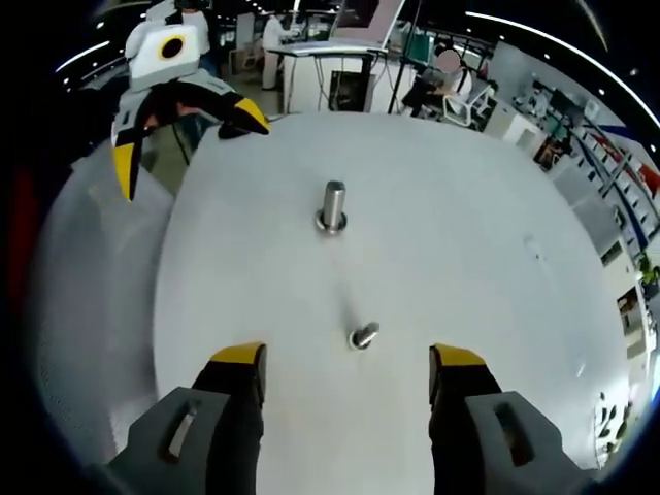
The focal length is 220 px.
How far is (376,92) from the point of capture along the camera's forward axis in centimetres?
160.9

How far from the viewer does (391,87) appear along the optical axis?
5.086ft

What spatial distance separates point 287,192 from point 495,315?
32.4 centimetres

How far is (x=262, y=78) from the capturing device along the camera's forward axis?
254.4 centimetres

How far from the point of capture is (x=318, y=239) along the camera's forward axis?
0.251 meters

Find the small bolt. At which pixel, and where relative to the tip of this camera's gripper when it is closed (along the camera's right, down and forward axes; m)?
(363, 335), offset (0.017, 0.011, 0.055)

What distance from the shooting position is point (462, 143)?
476 mm

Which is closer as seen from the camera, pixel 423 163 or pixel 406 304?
pixel 406 304

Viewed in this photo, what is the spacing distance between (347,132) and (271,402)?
462mm

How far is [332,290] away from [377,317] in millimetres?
53

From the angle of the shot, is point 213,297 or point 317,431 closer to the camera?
point 317,431

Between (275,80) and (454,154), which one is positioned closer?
(454,154)

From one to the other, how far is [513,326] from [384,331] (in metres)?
0.189

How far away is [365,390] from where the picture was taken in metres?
0.167

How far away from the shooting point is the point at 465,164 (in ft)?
1.342

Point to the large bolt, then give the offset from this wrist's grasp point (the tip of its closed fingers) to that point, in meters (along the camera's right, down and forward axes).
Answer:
(333, 205), offset (-0.010, -0.109, 0.094)

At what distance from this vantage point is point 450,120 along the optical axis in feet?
5.111

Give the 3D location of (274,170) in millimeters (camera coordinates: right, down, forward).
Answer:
(-100, -126, 314)

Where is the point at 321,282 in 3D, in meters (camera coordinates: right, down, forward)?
(-0.019, 0.031, 0.223)
